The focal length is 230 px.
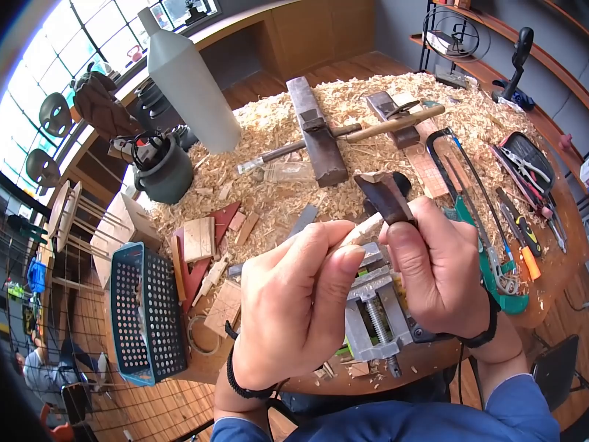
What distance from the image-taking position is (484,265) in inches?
12.21

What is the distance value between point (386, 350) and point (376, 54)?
277.0cm

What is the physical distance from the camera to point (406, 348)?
0.315 meters

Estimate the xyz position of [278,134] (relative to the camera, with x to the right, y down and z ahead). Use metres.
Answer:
(-0.042, -0.213, 0.528)

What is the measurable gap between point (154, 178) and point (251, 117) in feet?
1.014

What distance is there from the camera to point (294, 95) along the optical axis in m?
0.546

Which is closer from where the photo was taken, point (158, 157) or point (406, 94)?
point (158, 157)

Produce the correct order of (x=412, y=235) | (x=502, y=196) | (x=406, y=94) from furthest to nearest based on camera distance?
(x=406, y=94)
(x=502, y=196)
(x=412, y=235)

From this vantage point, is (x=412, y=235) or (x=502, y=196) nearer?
(x=412, y=235)

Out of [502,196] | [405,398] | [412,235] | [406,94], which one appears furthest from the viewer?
[406,94]

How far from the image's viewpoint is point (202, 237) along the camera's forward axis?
0.461m

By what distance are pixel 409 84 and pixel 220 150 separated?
595mm

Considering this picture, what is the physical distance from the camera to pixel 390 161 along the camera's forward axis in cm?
43.2

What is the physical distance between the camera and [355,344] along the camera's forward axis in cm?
26.2

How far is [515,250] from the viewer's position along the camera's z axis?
31.7 centimetres

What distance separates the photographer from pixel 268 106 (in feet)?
1.962

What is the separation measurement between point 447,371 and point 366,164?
2.068 feet

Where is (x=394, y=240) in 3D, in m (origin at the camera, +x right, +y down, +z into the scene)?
(0.064, 0.012, 0.134)

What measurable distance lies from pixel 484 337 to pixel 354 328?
0.549ft

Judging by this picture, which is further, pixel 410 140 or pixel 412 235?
pixel 410 140

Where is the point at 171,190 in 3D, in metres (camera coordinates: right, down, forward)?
(-0.294, -0.073, 0.478)

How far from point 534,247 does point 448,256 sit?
18.91 inches

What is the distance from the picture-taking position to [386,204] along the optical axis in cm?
12.4
